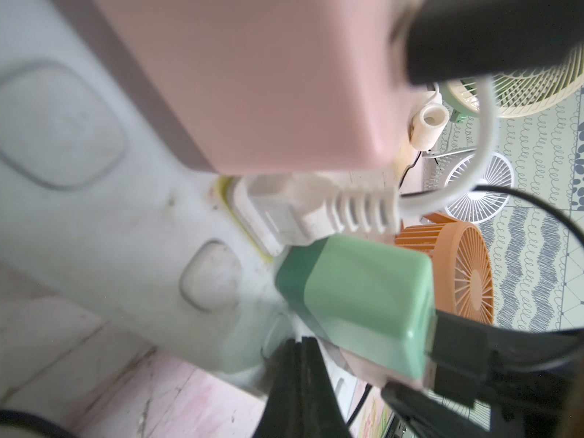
- depth at the spot at (58, 338) (metres): 0.07
- the spot at (238, 304) distance from lens (metres): 0.07
- sensor-to-spot at (554, 325) distance (metres): 0.52
- Euclidean distance the spot at (388, 327) to the spot at (69, 311) (metres): 0.09
- viewer distance to the spot at (69, 311) (metres): 0.07
- the spot at (554, 325)–the spot at (577, 309) distance (metres): 0.05
- nearer the camera, the spot at (577, 309) or the spot at (292, 388): spot at (292, 388)
